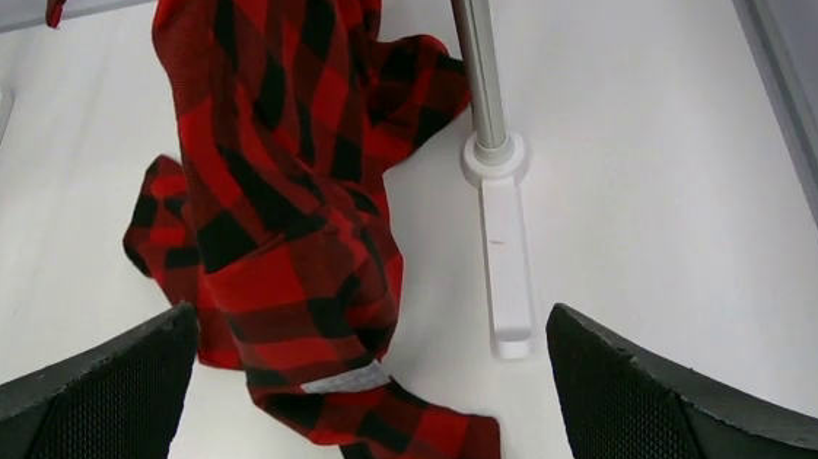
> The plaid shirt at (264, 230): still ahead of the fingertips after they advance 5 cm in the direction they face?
Yes.
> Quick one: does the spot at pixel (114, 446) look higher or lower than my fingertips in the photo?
Lower.
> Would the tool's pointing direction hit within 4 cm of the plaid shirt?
No.
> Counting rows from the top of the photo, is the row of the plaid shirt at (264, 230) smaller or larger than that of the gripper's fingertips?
Smaller.
